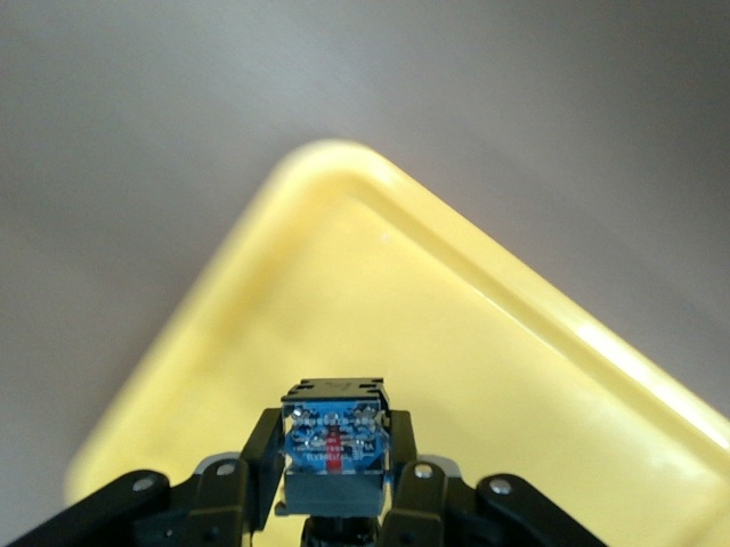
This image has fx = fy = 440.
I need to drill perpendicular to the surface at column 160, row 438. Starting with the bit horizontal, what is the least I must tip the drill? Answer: about 27°
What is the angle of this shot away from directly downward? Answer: about 8°
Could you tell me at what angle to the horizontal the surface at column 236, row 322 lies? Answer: about 19°
